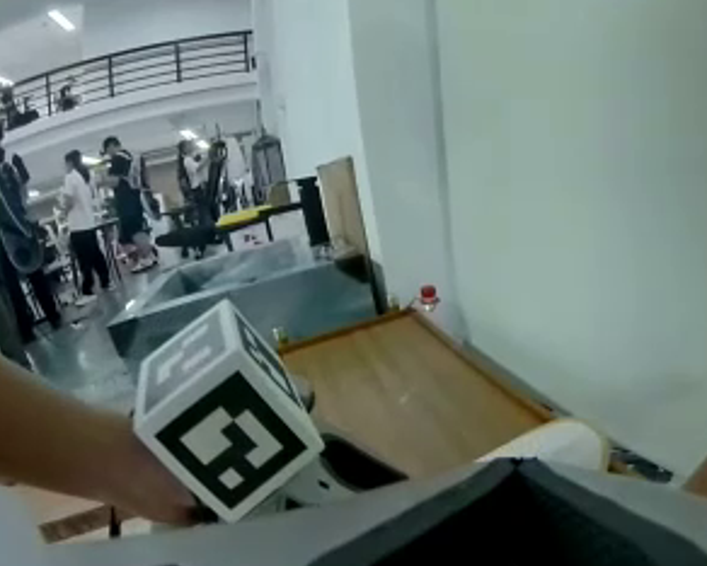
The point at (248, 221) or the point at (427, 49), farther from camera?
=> The point at (248, 221).
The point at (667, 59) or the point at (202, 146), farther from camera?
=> The point at (202, 146).
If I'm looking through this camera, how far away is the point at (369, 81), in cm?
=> 70.3 cm.
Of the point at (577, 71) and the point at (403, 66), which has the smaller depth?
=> The point at (577, 71).
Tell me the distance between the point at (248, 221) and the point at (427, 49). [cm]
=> 209.3 cm.
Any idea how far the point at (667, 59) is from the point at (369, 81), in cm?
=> 55.9 cm.
